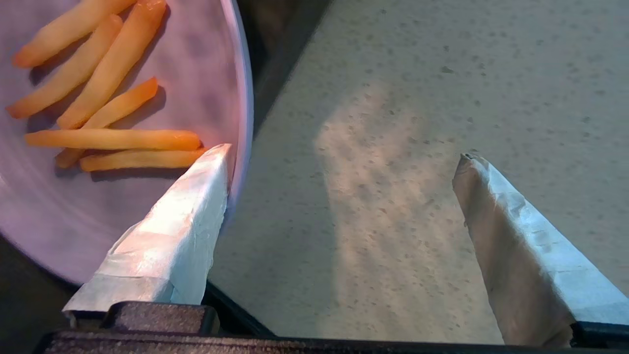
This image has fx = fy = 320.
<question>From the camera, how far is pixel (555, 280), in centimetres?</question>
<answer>Approximately 7.2 cm.</answer>
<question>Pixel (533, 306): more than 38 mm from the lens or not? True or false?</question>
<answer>True.</answer>
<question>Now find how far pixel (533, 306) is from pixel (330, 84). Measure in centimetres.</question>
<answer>Approximately 13.6 cm.</answer>
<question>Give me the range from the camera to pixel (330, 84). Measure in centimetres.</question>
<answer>Approximately 17.5 cm.</answer>
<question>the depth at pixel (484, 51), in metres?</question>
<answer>Approximately 0.147 m.</answer>
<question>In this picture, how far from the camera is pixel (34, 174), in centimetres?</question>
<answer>Approximately 16.7 cm.</answer>
